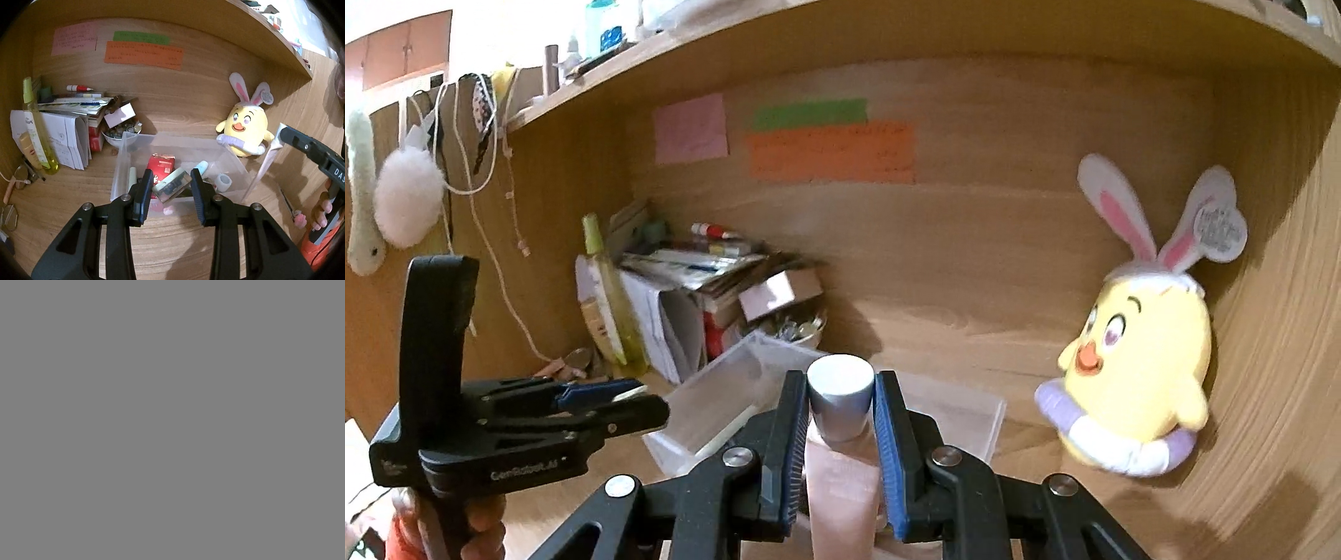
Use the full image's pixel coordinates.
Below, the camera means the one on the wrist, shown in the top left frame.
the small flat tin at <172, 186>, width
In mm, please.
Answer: 18 mm
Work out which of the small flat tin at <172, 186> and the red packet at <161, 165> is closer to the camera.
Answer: the small flat tin
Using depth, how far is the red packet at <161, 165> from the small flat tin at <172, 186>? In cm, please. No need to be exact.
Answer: 18 cm
